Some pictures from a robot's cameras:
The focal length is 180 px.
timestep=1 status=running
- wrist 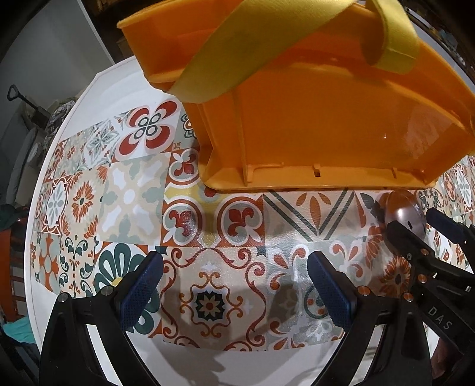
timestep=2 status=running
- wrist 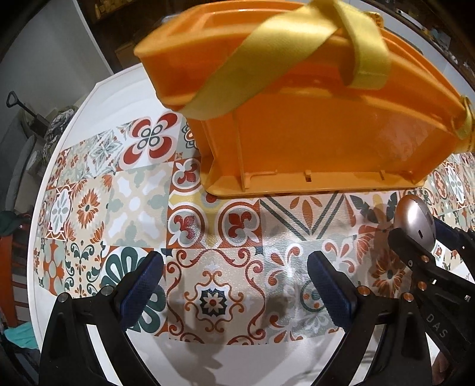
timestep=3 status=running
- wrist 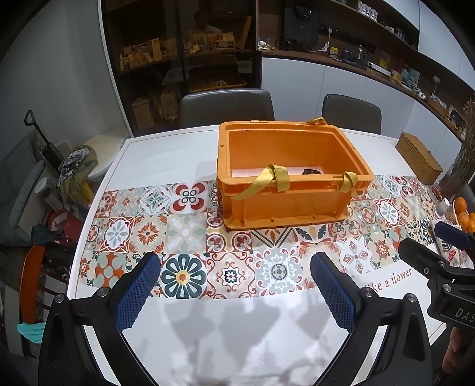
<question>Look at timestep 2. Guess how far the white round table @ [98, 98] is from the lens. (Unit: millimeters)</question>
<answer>322 mm</answer>
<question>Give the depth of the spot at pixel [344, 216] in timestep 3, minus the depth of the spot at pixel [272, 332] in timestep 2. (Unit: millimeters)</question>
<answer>245 mm</answer>
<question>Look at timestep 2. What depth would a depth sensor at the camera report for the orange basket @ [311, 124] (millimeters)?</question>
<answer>96 mm</answer>
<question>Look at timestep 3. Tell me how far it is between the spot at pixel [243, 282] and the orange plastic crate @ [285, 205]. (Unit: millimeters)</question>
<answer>167 mm</answer>
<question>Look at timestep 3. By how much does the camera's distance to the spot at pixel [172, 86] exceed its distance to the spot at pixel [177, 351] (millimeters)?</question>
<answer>784 mm</answer>
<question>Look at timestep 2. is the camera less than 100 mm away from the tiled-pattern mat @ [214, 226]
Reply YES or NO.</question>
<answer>NO</answer>
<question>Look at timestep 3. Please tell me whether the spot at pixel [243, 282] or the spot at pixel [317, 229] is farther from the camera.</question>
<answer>The spot at pixel [317, 229]</answer>
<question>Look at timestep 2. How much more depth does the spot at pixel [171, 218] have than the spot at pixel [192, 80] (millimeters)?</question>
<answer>115 mm</answer>
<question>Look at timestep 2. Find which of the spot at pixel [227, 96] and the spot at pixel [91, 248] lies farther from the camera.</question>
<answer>The spot at pixel [91, 248]</answer>
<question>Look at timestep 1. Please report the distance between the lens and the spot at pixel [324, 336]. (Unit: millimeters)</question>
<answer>111 mm</answer>
